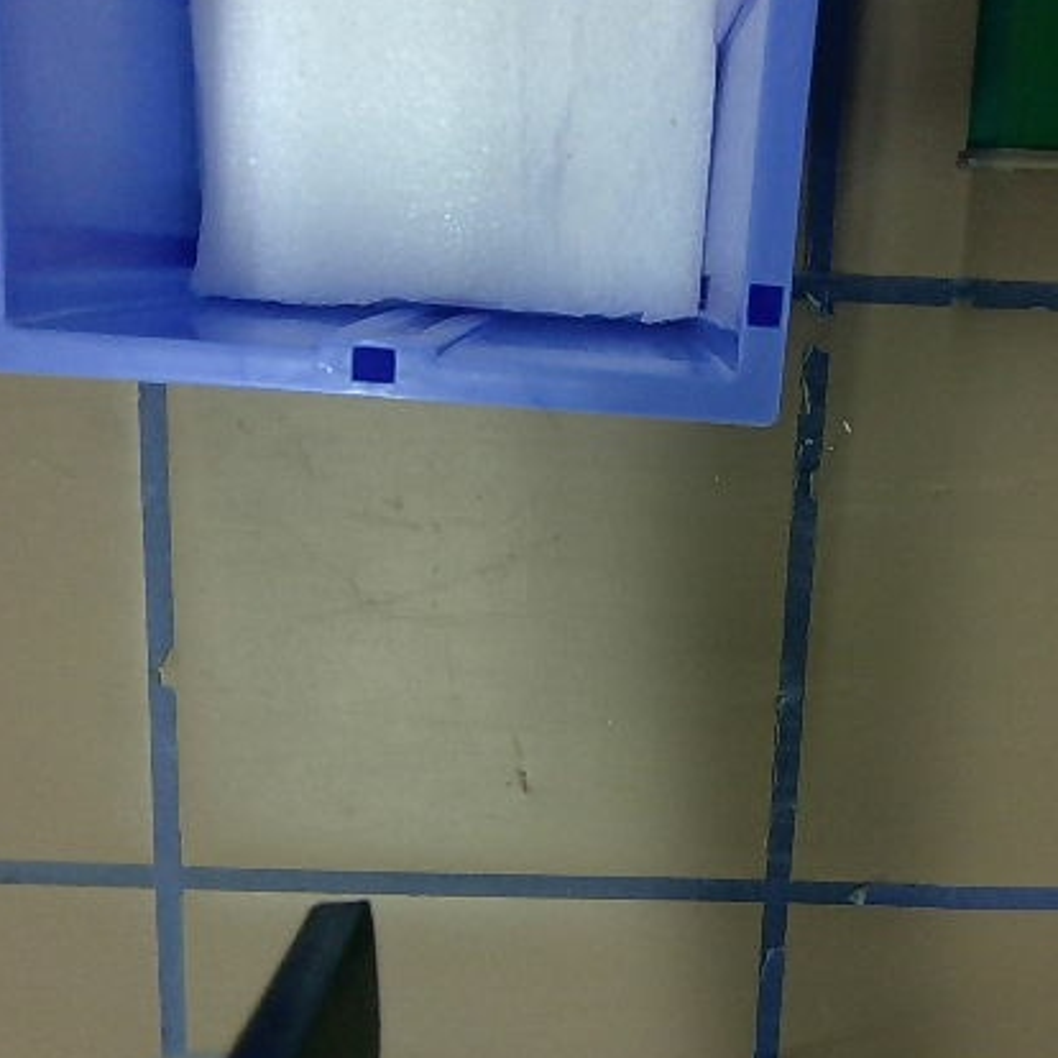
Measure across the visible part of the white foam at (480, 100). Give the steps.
Physical span ≈ 16.3 cm
Opposite edges: (200, 100), (711, 100)
Span in pixels = 711 − 200 = 511 px
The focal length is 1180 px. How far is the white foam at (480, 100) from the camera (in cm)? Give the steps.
Distance = focal length × physical span / span in pixels = 1180 × 16.3 / 511 = 37.6 cm
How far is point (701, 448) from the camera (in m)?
0.436
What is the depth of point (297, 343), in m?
0.304
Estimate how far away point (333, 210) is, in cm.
38.5
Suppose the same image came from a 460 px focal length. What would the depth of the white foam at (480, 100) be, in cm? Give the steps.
Distance = focal length × physical span / span in pixels = 460 × 16.3 / 511 = 14.7 cm
